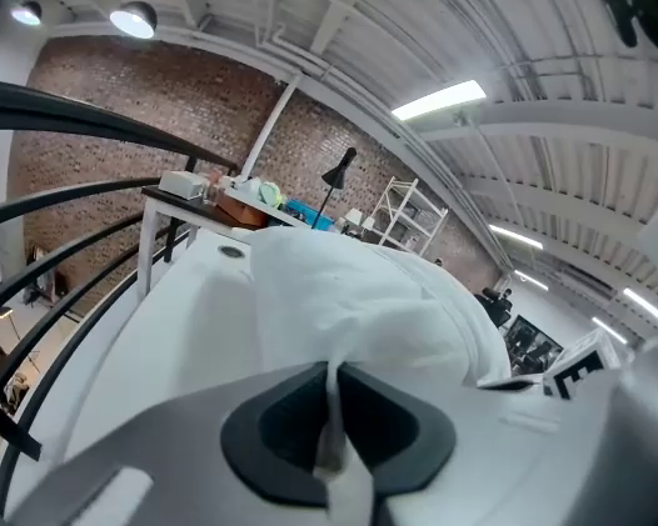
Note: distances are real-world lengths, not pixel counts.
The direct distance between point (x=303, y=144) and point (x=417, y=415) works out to 310 cm.
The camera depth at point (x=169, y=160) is 202 cm.
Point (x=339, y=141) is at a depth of 266 cm.
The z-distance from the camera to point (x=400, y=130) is 243 cm.
